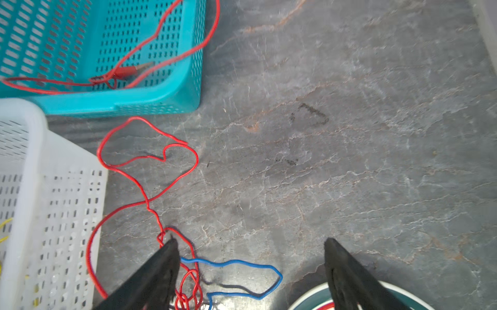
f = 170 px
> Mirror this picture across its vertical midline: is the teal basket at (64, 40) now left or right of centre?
Right.
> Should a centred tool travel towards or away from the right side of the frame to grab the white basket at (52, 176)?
Away from.
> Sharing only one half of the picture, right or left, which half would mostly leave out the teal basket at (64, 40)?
Right.
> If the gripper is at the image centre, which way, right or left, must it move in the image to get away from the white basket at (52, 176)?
Right.
